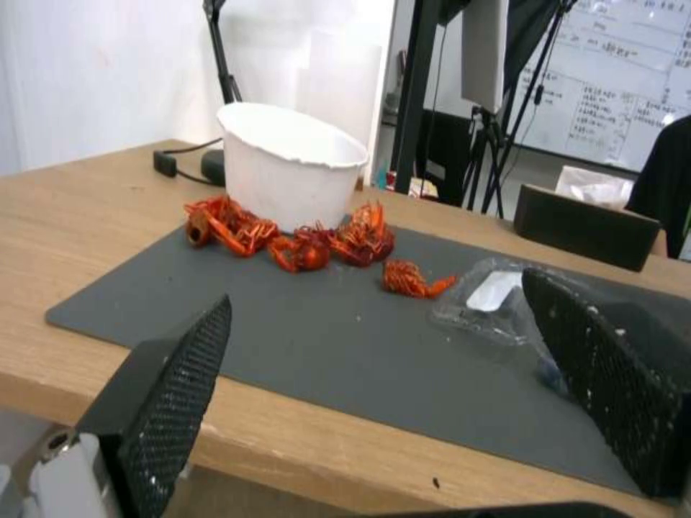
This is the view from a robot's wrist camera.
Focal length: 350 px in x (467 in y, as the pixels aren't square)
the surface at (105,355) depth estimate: 26 cm
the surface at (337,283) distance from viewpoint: 41 cm
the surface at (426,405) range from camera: 28 cm
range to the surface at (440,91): 260 cm
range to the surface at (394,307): 39 cm
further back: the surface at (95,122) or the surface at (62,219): the surface at (95,122)
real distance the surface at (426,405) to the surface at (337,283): 17 cm
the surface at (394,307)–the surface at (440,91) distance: 252 cm
